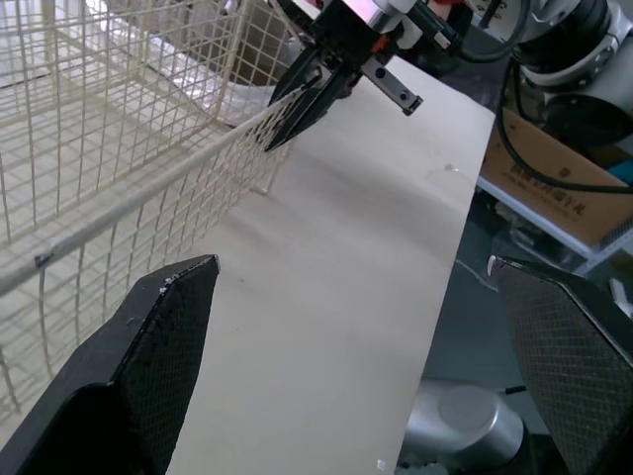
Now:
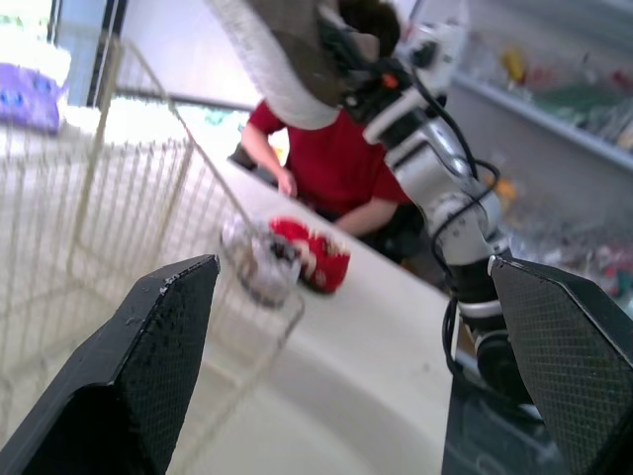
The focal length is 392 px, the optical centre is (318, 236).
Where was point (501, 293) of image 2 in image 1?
on the gripper
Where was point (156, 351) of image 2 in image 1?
on the gripper
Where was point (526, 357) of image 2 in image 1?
on the gripper
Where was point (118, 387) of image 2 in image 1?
on the gripper
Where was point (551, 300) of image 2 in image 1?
on the gripper
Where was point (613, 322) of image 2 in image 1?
on the gripper
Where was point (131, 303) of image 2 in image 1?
on the gripper
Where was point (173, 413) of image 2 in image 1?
on the gripper
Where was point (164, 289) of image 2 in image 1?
on the gripper
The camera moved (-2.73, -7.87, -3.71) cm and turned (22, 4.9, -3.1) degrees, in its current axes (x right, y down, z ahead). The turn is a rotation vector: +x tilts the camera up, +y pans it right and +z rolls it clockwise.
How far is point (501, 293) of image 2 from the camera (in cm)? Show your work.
Same point in image 1: it moves with the camera, so can't triangulate
Estimated depth ~ 9.7 cm
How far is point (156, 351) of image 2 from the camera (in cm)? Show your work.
Same point in image 1: it moves with the camera, so can't triangulate
Estimated depth ~ 6.7 cm
